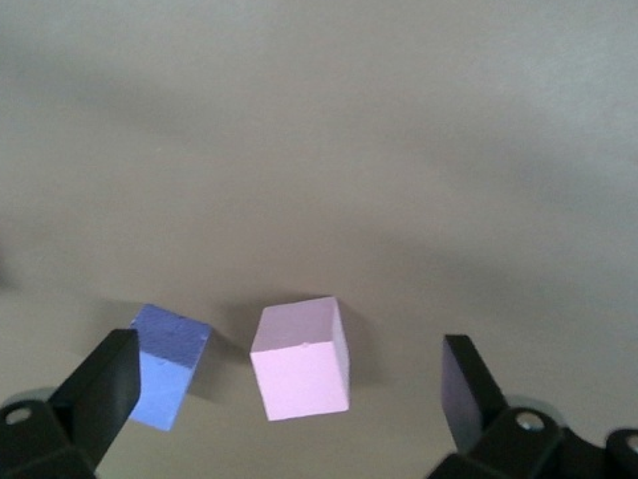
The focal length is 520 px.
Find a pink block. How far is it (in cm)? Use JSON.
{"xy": [300, 356], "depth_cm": 36.0}
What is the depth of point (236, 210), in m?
0.400
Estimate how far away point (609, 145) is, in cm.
37.6
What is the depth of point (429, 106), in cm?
37.4
